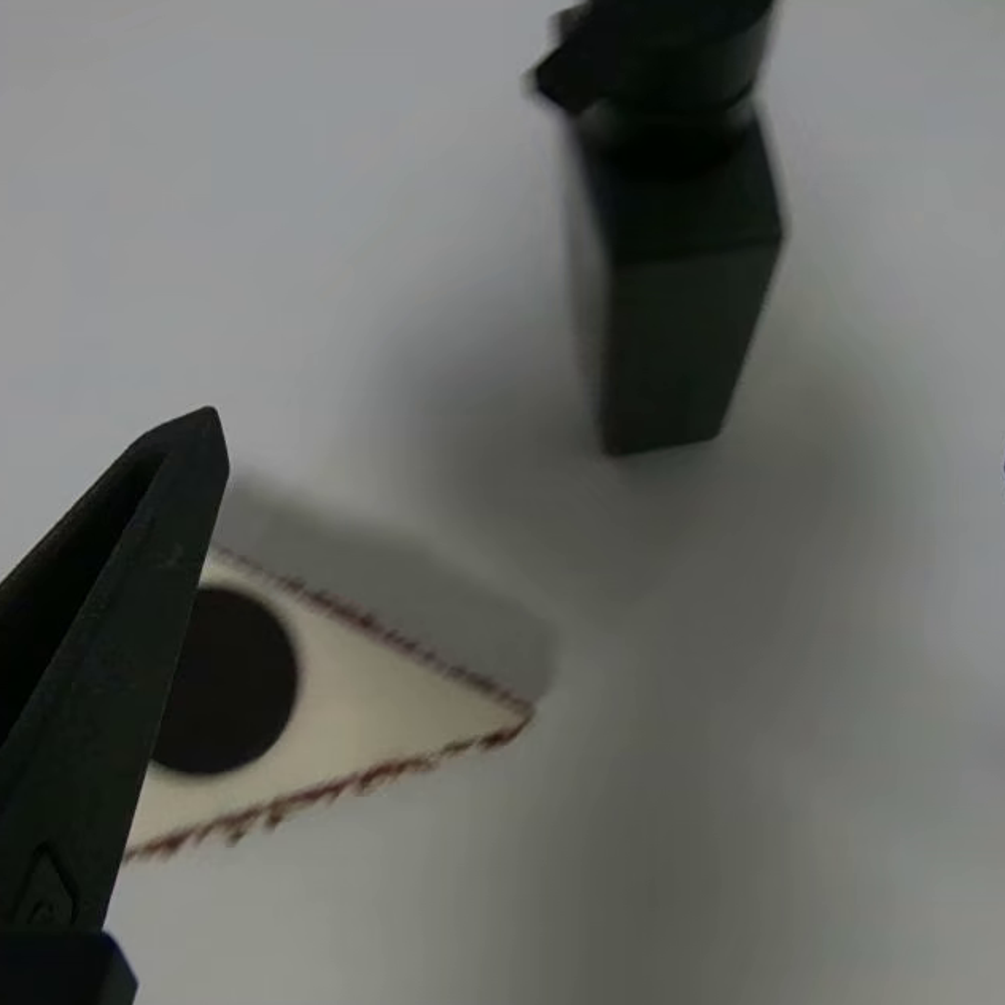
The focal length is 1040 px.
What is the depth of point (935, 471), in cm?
29.8
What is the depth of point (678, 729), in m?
0.275
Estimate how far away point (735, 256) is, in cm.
20.0
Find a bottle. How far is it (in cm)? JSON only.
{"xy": [648, 70], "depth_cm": 17.3}
